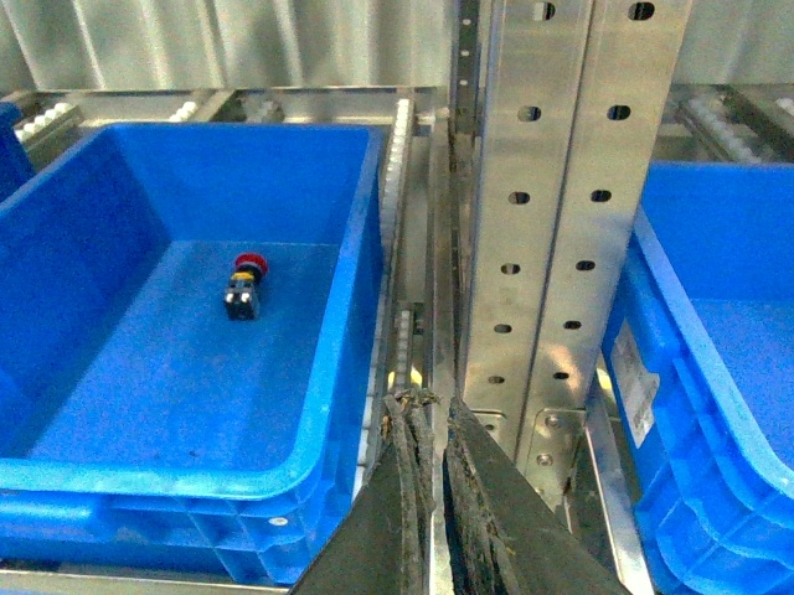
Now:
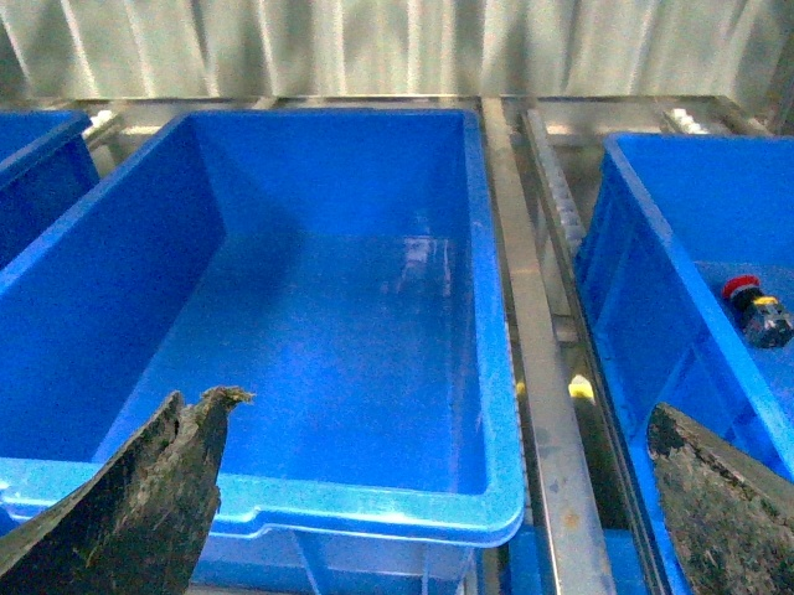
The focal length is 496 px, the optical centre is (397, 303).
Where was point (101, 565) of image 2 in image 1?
on the gripper
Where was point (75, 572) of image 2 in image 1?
on the gripper
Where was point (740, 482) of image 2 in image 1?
on the gripper
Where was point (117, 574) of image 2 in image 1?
on the gripper
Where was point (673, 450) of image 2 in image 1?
on the gripper
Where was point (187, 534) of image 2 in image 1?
on the gripper
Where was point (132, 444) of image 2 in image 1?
on the gripper
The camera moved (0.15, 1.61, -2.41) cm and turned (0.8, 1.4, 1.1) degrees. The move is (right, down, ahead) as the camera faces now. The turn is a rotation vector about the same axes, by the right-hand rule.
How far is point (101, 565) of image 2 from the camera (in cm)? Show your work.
In image 1: it moves with the camera, so can't triangulate
Estimated depth ≈ 6.7 cm
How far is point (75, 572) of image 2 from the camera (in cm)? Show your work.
In image 1: it moves with the camera, so can't triangulate
Estimated depth ≈ 6.2 cm
